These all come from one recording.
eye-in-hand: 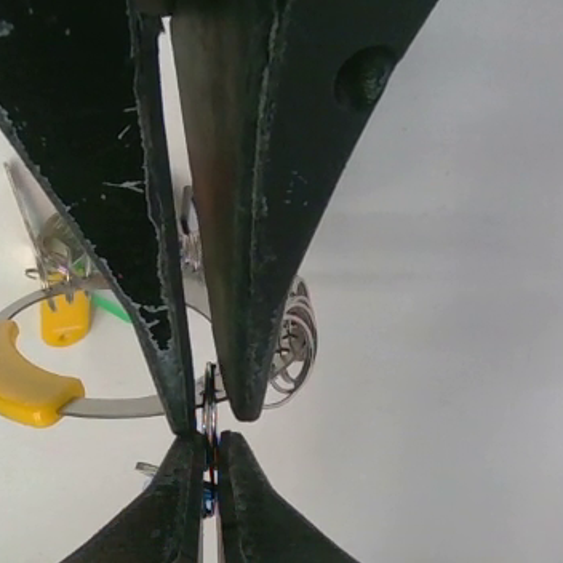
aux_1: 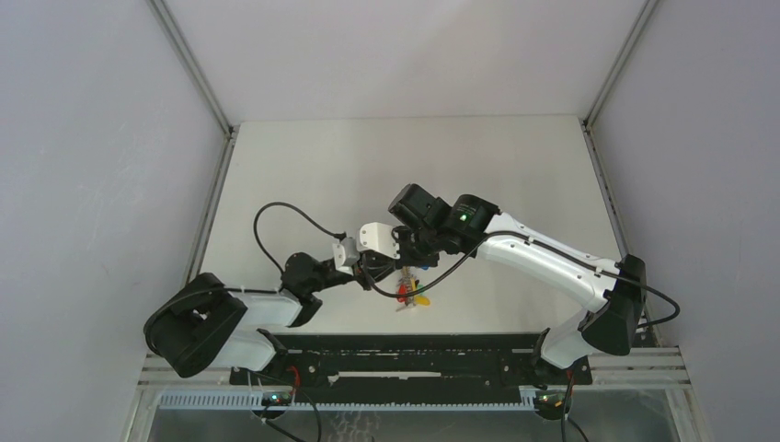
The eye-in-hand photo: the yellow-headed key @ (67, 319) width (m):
0.02
